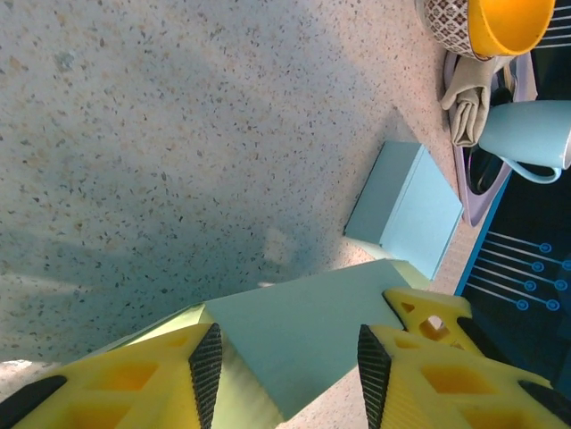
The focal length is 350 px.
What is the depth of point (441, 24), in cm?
29.7
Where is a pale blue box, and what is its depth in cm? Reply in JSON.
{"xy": [407, 212], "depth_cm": 32.9}
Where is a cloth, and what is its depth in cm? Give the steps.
Position in the image: (468, 91)
Endpoints: (449, 86), (489, 103)
Span in the image = √((489 - 449)² + (103 - 86)²) = 43 px
Physical span ≈ 4.2 cm
Depth = focal length · physical span / span in the image = 350 · 4.2 / 43 = 34.2 cm
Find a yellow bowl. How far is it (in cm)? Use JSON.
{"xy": [504, 27], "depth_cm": 31.4}
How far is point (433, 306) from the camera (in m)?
0.150
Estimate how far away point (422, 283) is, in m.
0.205
